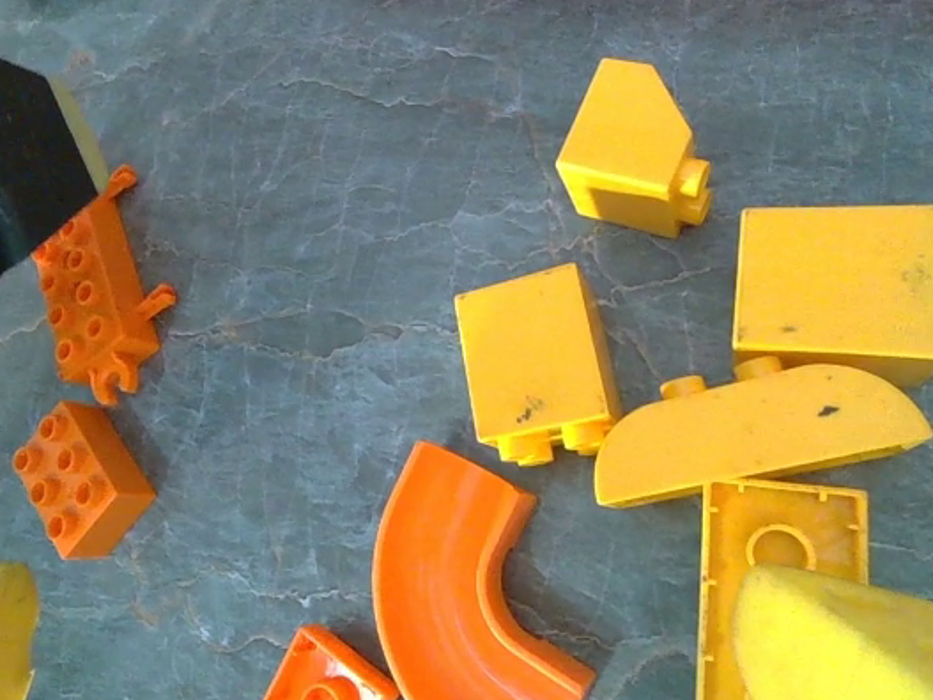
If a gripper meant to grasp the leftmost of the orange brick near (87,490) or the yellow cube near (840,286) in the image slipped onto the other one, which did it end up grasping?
the yellow cube
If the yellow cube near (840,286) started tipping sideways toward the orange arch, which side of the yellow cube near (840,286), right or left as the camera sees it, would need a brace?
left
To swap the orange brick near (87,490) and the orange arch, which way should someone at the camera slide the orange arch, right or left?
left
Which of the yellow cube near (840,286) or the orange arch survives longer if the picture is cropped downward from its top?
the orange arch
